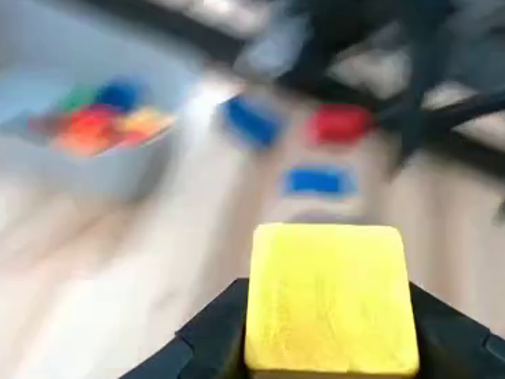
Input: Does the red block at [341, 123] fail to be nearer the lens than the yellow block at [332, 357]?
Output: yes
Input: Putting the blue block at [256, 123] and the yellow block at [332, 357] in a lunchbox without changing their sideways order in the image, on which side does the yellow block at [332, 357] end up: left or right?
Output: right
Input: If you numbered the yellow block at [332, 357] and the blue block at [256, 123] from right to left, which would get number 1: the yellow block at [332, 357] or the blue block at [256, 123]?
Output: the yellow block
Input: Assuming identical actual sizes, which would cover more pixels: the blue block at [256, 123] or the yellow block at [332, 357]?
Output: the yellow block
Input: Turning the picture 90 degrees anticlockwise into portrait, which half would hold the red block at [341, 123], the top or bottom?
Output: top
